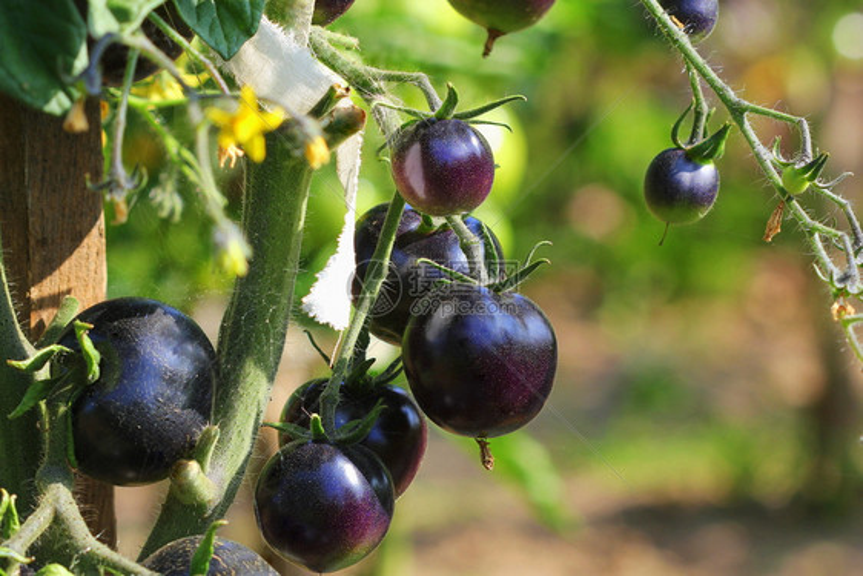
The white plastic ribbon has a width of 3 cm.
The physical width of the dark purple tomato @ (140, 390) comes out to 5 cm.
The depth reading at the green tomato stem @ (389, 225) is 47 cm.
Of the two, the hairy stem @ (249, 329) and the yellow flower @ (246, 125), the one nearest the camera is the yellow flower.
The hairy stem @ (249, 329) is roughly 2 cm across.
